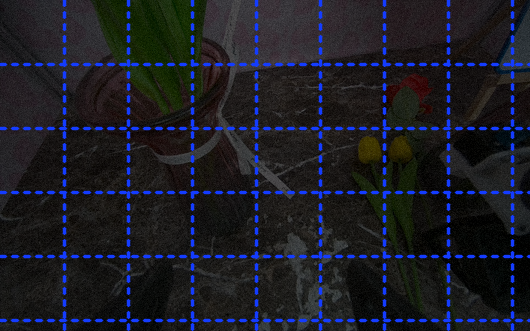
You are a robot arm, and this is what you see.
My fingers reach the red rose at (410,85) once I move 0.29 metres to the right, 0.05 metres up and 0.32 metres forward.
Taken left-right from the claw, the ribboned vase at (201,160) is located 0.05 metres to the left.
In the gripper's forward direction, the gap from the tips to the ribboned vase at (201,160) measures 0.08 metres.
